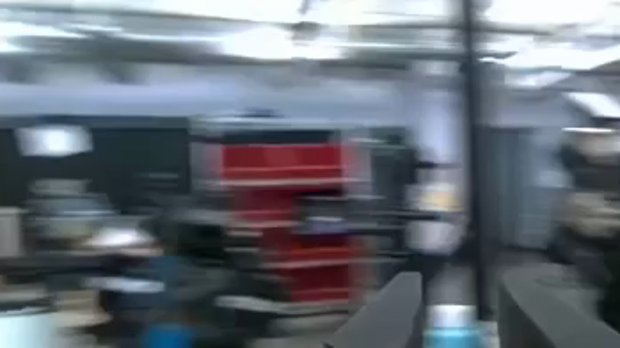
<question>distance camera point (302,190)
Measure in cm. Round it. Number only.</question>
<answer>443</answer>
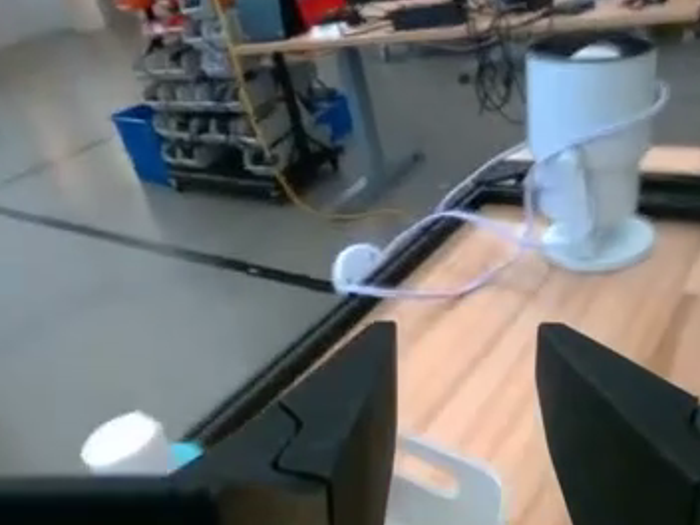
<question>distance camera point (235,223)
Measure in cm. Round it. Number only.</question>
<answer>306</answer>
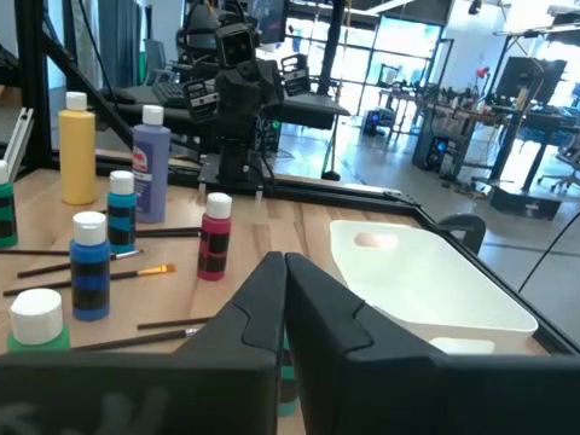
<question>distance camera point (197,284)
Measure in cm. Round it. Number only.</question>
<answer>44</answer>
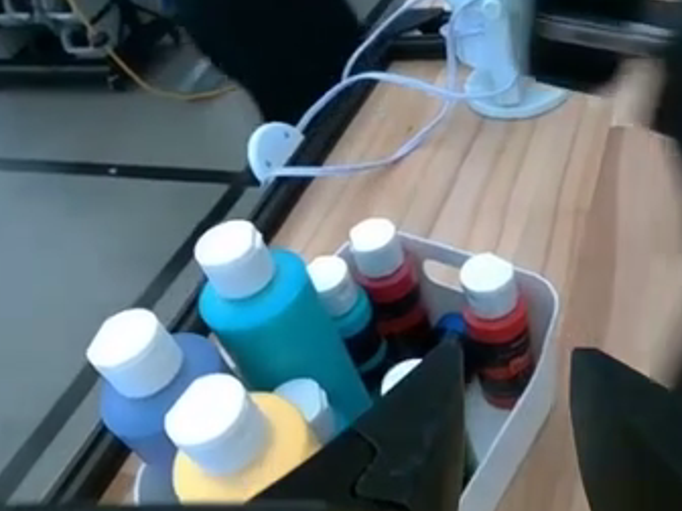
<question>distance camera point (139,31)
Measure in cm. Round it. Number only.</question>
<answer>299</answer>
